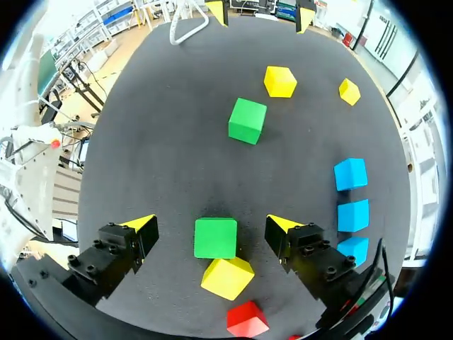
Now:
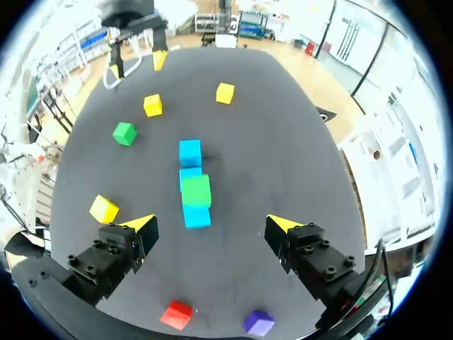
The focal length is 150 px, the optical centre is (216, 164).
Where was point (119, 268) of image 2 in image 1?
on the gripper
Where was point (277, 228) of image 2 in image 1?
on the gripper
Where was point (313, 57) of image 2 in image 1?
[351, 48]
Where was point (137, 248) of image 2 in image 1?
on the gripper
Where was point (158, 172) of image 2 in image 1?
[312, 199]
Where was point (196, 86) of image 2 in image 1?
[313, 68]
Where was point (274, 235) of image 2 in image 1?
on the gripper
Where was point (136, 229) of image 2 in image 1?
on the gripper
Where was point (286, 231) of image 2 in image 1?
on the gripper
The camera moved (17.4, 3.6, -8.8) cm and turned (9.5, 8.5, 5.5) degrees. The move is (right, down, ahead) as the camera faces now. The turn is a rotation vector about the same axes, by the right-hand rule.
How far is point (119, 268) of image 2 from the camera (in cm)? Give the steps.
Same point in image 1: it moves with the camera, so can't triangulate
Estimated depth ~ 4.5 cm
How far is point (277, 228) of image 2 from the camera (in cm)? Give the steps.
Same point in image 1: it moves with the camera, so can't triangulate
Estimated depth ~ 8.2 cm
